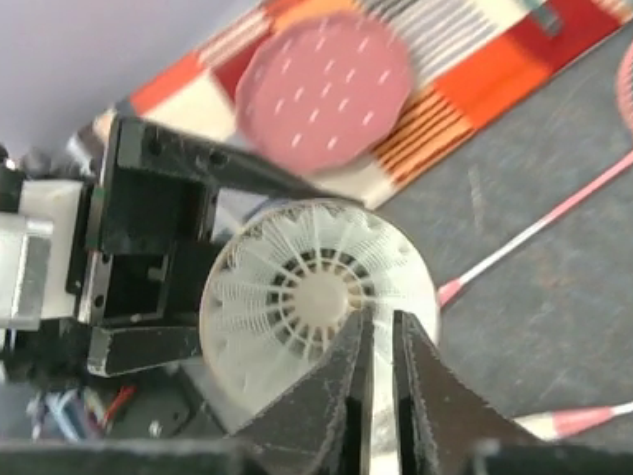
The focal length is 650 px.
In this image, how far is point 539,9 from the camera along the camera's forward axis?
0.632 m

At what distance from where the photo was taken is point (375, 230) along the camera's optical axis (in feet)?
0.585

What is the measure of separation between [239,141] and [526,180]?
31.2cm

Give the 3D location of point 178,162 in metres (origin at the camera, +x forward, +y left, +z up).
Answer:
(0.292, 0.060, 0.033)

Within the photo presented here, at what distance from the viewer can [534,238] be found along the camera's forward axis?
0.557m

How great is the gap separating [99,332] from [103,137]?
54.0 cm

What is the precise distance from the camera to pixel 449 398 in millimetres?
92

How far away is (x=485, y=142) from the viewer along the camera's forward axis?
23.96 inches

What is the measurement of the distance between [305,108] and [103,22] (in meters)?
0.269

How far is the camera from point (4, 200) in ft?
0.816

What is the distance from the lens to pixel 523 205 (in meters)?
0.572

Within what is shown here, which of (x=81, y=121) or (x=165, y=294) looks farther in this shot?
(x=81, y=121)

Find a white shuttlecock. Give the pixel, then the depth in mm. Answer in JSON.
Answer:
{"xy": [299, 302], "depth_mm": 187}

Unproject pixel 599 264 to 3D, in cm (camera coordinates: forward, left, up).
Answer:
(52.8, -24.2, -2.3)

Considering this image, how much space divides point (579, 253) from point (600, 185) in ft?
0.218

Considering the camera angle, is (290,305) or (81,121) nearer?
(290,305)

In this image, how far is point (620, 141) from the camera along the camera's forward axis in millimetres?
559

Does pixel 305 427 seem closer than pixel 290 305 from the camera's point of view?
Yes
